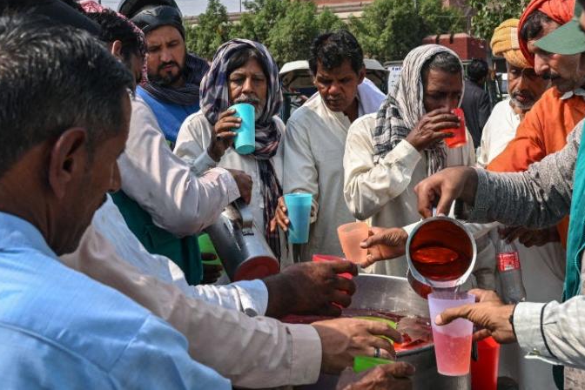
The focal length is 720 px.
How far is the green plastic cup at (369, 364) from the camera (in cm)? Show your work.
Endpoints: (353, 362), (391, 362)
Physical size ~ 9.3 cm
Size in the image = 391 - 353 = 38 px
Distance from the camera = focal length * physical size / size in the image = 720 * 9.3 / 38 = 176.2 cm
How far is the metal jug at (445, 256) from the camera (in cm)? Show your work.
Endpoints: (426, 219), (426, 297)
Physical size ~ 23.6 cm
Size in the image = 297 - 219 = 78 px
Distance from the camera = focal length * physical size / size in the image = 720 * 23.6 / 78 = 217.8 cm
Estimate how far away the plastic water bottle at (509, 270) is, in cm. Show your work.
Endpoints: (504, 239), (513, 303)
Physical size ~ 29.9 cm
Size in the image = sqrt((513 - 504)**2 + (303 - 239)**2) = 65 px
Distance from the camera = focal length * physical size / size in the image = 720 * 29.9 / 65 = 331.2 cm
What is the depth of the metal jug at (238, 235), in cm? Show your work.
Endpoints: (226, 207), (264, 278)
Physical size ~ 31.0 cm
Size in the image = sqrt((264 - 226)**2 + (278 - 207)**2) = 81 px
Distance from the camera = focal length * physical size / size in the image = 720 * 31.0 / 81 = 275.6 cm
